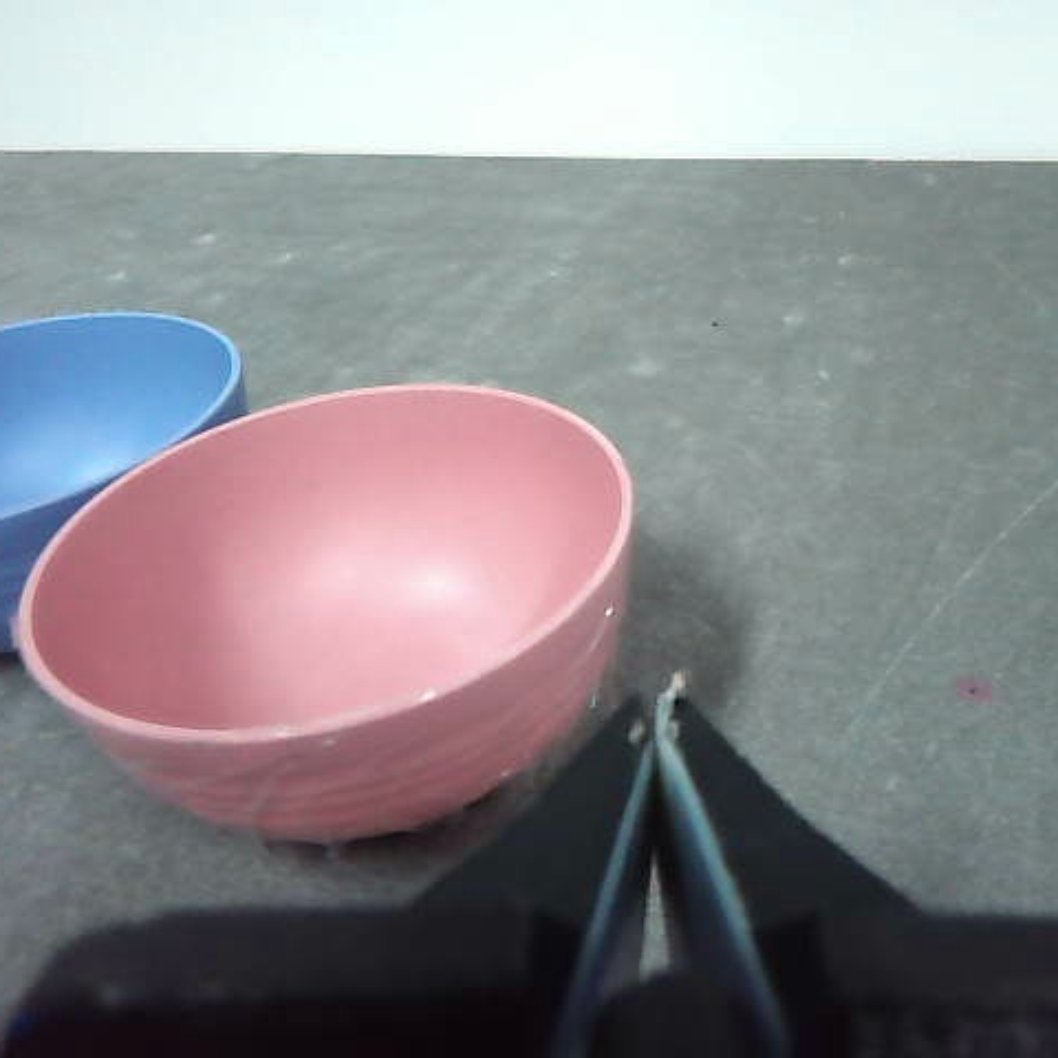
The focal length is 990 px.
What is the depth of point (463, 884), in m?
0.083
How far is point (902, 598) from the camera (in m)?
0.327
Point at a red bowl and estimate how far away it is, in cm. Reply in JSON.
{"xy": [340, 598], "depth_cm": 31.7}
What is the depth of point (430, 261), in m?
0.607
